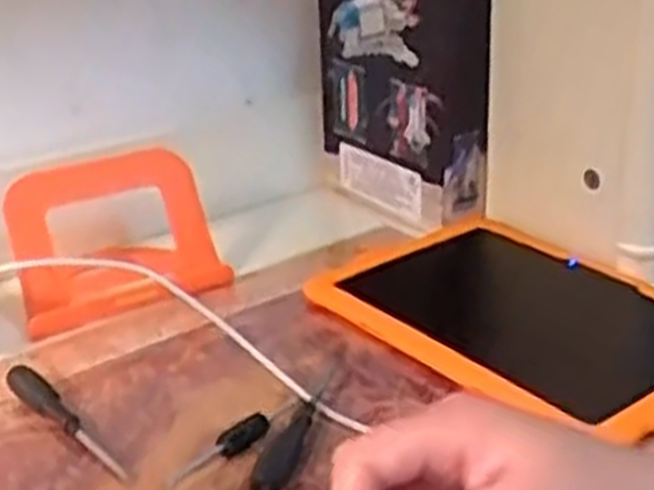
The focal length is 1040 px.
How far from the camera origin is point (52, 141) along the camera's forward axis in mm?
781

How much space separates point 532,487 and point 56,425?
0.353m

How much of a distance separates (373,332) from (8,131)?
0.306m

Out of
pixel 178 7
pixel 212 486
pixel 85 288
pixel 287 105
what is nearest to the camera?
pixel 212 486

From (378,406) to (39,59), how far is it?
36.3 centimetres

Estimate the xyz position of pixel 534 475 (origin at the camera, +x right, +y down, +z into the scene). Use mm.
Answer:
(65, 72, 327)

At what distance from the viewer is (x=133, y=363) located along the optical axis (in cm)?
66.1

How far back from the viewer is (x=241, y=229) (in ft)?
3.054

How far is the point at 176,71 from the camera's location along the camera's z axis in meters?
0.824

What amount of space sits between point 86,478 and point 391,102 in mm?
398

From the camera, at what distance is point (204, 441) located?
0.593m

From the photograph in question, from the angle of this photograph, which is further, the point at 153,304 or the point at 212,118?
the point at 212,118

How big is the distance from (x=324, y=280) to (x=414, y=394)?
137mm

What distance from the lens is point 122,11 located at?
783mm

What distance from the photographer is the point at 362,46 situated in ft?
2.729

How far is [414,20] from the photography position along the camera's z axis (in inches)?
30.78

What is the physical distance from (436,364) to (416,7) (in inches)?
11.21

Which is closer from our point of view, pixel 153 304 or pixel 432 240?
pixel 153 304

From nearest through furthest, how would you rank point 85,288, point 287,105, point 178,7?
point 85,288 < point 178,7 < point 287,105

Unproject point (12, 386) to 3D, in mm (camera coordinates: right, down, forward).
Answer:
(-184, 83, 624)

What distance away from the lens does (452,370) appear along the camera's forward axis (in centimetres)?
62.7

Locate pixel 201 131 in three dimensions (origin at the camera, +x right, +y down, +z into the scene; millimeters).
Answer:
(-104, -94, 871)

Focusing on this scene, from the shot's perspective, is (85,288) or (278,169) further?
(278,169)
